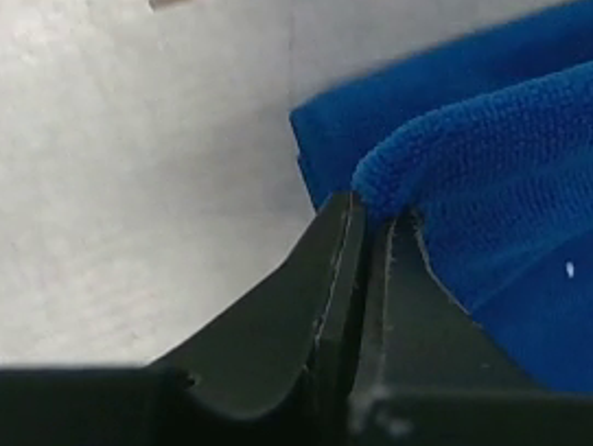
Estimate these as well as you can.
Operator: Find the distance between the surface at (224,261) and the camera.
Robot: Approximately 0.220 m
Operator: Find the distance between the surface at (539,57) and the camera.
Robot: Approximately 0.203 m
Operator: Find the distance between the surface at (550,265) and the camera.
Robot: Approximately 0.219 m
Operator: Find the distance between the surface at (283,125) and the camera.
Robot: Approximately 0.210 m
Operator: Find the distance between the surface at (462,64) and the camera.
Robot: Approximately 0.204 m
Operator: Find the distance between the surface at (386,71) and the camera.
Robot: Approximately 0.206 m
